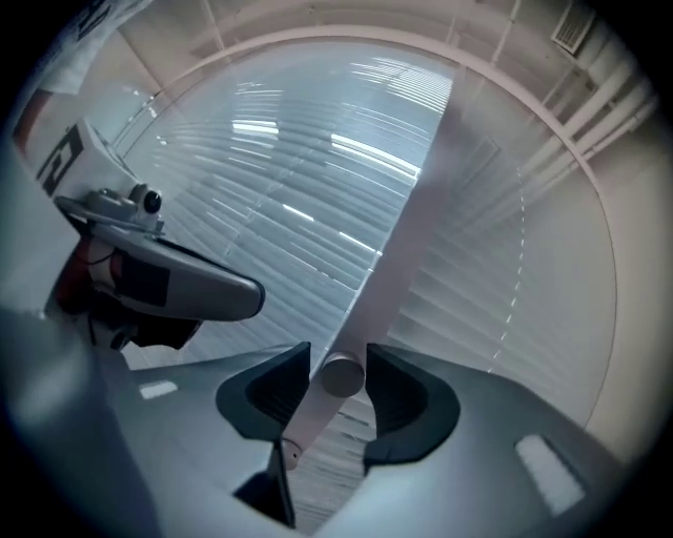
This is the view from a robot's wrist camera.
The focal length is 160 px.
**In three-dimensional space, how far apart are the surface at 293,388 and the wand at pixel 342,377?
A: 2.2 centimetres
B: 4.7 centimetres
C: 3.2 centimetres**
C

**How far into the scene is the surface at 473,315, counting from the camera?
A: 14.6 centimetres
B: 9.2 centimetres**
A

**How far from the camera would you say the wand at pixel 342,377 is?
A: 9.1 centimetres
B: 2.3 centimetres
C: 4.6 centimetres**
A

**What's the camera's distance to the surface at 304,383?
A: 8.8 centimetres
B: 4.4 centimetres**
A

**Is the surface at 297,216 nearer to the camera than the surface at 362,316, or the other way round?
A: the surface at 297,216
B: the surface at 362,316**
B

